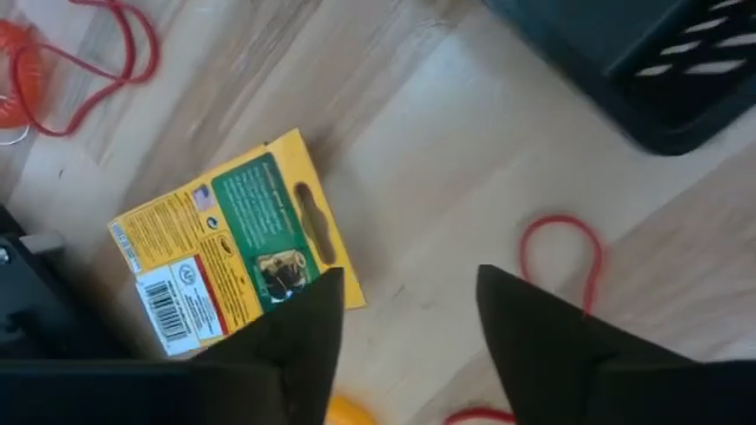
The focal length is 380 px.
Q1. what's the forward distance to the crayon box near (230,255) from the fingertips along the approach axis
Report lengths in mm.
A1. 50

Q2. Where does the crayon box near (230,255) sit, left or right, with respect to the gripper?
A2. left

